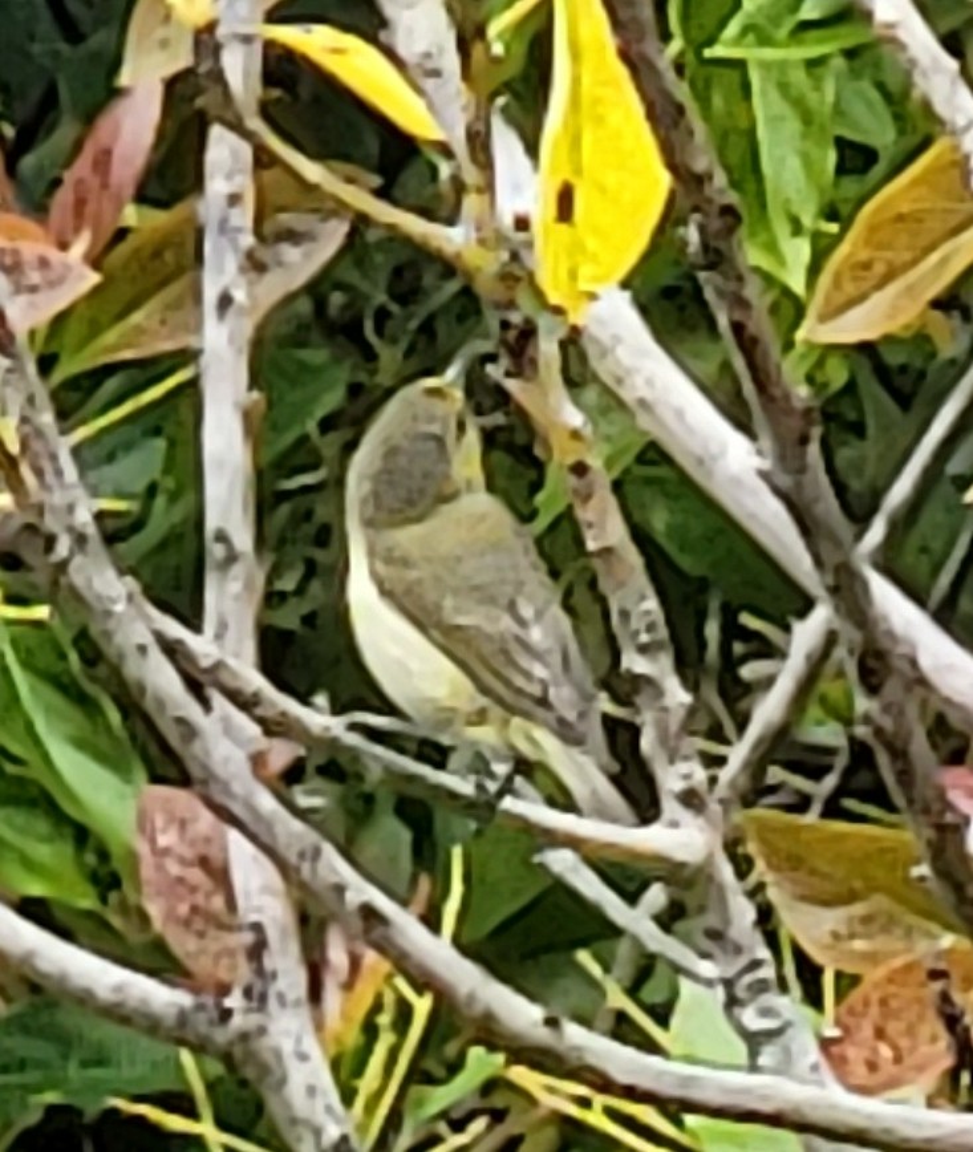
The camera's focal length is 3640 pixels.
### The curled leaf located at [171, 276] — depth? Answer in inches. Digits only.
32.2

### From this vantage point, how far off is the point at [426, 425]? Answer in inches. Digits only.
36.9

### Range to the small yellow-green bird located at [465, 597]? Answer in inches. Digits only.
36.1

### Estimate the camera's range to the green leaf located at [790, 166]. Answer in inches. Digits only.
31.8

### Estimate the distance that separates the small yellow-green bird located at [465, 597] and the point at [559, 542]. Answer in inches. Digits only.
1.9

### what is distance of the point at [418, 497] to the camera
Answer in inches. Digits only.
37.9

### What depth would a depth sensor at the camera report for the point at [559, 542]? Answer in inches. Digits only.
37.5

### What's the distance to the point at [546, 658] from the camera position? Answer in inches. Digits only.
34.2

